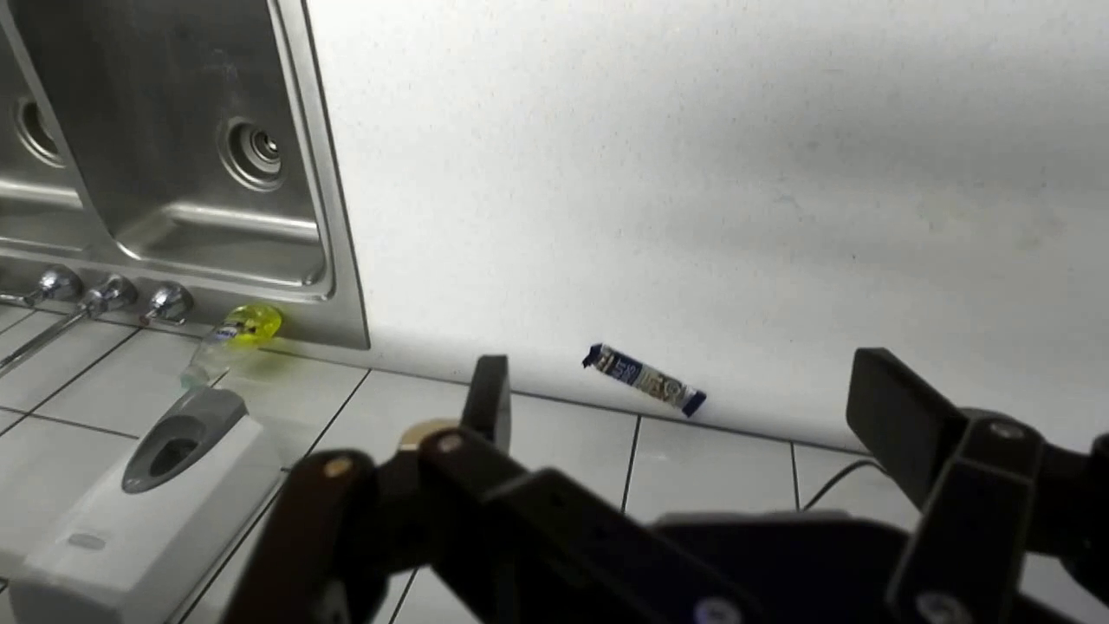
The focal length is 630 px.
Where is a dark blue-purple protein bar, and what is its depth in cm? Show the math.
Location: (621, 367)
Endpoints: (589, 352), (700, 406)
Apparent span = √((700 − 589)² + (406 − 352)²) = 123 px
True span ≈ 16.3 cm
Depth = focal length × true span / apparent span = 630 × 16.3 / 123 = 83.5 cm
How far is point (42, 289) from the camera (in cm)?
96.6
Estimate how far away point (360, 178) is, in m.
0.770
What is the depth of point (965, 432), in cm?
11.3
